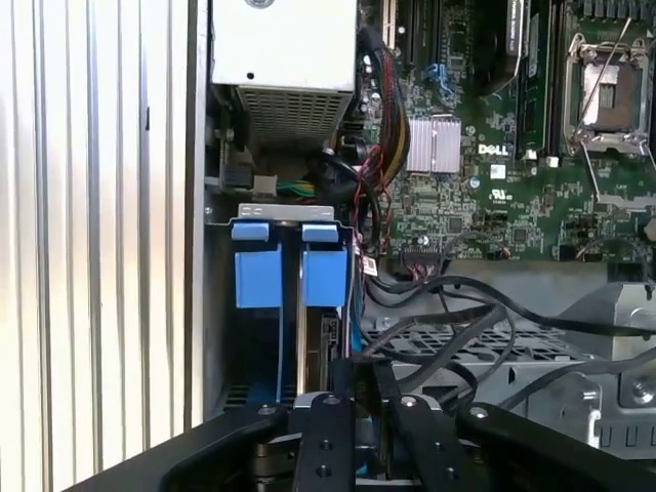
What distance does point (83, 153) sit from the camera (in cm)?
31.7

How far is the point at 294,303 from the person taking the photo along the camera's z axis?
208 mm

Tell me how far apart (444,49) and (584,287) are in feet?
0.80

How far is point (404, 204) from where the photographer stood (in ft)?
1.07

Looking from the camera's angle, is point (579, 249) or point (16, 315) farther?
point (579, 249)

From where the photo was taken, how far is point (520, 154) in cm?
33.2

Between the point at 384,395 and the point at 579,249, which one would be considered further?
the point at 579,249

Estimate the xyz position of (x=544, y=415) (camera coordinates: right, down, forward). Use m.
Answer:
(0.135, 0.102, 0.249)

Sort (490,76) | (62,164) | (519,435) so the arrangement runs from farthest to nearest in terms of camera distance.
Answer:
(62,164), (490,76), (519,435)

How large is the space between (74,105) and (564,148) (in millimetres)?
402

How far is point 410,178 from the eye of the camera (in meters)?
0.33

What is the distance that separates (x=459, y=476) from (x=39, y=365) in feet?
1.17

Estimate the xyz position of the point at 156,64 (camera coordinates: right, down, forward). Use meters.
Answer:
(-0.137, -0.150, 0.323)

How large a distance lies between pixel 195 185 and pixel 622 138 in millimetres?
361

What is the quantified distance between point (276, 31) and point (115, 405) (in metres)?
0.31

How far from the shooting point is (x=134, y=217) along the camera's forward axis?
1.066 ft

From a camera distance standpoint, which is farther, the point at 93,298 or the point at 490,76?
the point at 93,298

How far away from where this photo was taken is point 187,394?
0.580 ft

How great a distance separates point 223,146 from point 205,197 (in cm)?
3.8

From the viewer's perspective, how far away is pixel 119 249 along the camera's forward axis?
1.064ft

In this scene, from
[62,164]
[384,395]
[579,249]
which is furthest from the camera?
[579,249]

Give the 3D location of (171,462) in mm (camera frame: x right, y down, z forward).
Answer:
(-32, 44, 83)

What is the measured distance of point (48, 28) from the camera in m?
0.31
